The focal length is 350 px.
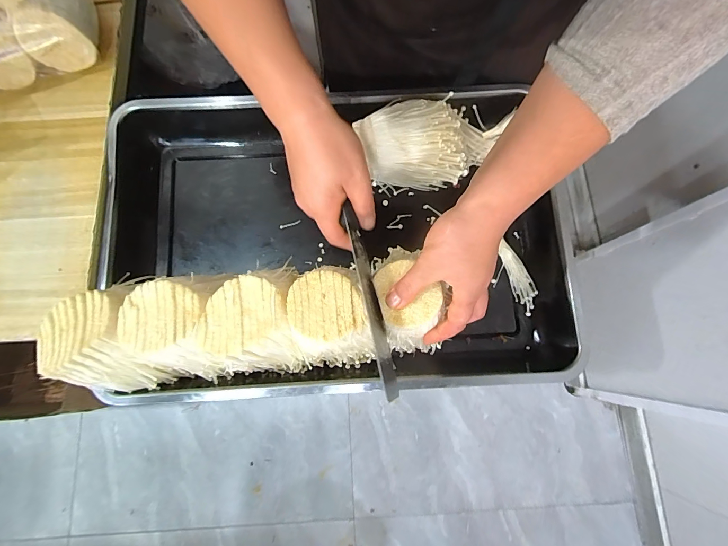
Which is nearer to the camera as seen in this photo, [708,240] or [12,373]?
[708,240]

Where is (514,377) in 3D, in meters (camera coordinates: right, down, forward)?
(0.176, 0.122, 0.405)

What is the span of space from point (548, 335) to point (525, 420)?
72.2cm

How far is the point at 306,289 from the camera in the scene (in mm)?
356

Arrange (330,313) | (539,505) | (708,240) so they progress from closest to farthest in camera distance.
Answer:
(330,313) → (708,240) → (539,505)

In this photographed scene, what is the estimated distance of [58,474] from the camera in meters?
0.996

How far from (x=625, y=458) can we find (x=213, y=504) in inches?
47.02

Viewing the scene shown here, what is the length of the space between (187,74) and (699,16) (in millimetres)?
917

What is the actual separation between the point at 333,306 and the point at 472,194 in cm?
16.9

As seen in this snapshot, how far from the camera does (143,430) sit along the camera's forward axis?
1049 millimetres

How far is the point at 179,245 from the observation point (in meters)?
0.495

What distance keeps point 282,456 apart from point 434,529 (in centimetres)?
47.5

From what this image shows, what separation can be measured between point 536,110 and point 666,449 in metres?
1.064

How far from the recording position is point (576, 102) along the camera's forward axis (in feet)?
0.832

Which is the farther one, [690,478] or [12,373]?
[12,373]

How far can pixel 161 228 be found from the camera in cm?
49.8

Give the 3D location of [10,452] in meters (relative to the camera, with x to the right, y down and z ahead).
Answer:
(-1.047, 0.533, 1.027)

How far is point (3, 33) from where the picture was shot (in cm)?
41.2

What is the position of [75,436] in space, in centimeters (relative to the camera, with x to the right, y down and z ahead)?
(-86.5, 48.8, 103.8)

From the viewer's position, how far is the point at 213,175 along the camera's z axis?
51.5cm

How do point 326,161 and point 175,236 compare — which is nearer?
point 326,161

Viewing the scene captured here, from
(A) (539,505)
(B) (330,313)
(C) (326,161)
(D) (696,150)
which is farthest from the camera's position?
(A) (539,505)

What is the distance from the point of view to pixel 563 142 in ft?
0.857
